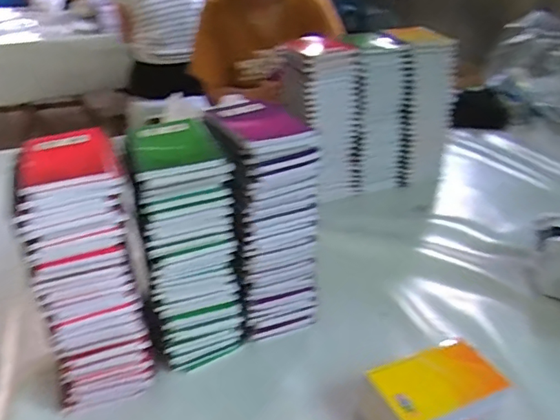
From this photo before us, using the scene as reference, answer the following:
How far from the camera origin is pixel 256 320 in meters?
0.657

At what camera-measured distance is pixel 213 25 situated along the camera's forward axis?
1.547 m

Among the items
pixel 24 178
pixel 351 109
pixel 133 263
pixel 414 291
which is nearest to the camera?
pixel 24 178

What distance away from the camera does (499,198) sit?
1079 mm

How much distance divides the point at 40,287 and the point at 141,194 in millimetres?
139

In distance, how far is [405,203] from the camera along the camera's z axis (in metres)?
1.047

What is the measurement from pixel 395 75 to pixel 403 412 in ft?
2.047

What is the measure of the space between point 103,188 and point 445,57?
2.374 feet

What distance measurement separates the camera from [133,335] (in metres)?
0.571

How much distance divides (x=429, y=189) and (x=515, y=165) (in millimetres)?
205

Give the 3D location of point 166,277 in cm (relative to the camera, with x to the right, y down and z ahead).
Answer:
(-12.6, 7.5, 57.1)

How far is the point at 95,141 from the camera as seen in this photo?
555 mm

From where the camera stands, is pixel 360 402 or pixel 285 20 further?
pixel 285 20

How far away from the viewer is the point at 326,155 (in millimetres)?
974

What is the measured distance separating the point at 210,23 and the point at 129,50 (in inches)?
43.70

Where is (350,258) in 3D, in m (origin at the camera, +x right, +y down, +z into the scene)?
(0.113, 0.077, 0.833)

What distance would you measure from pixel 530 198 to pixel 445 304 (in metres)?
0.431

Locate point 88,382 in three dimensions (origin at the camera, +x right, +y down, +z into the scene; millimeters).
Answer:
(-213, 192, 571)

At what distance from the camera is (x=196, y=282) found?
1.928 feet

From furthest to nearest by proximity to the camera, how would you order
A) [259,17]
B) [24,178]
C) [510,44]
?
1. [259,17]
2. [510,44]
3. [24,178]

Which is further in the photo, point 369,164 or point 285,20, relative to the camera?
point 285,20

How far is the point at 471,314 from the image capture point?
740 millimetres
